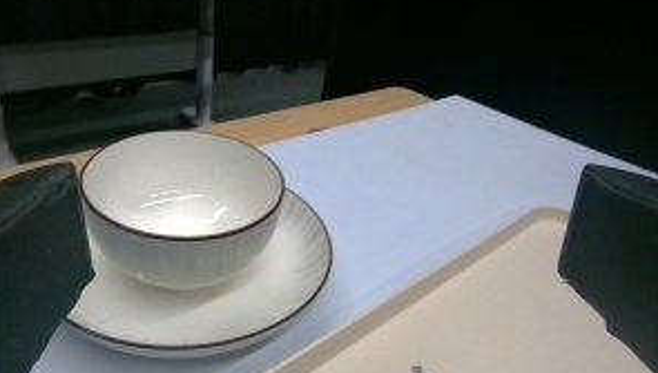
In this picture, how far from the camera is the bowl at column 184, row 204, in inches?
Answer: Around 12.7 inches.
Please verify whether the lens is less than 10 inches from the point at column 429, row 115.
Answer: nope
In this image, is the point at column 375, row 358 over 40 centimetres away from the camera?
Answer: nope
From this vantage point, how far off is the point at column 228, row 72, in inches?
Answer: The depth is 95.1 inches.
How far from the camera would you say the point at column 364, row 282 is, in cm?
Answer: I'd say 33.3 centimetres.
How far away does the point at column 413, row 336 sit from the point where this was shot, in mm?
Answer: The camera is 295 millimetres from the point at column 413, row 336.
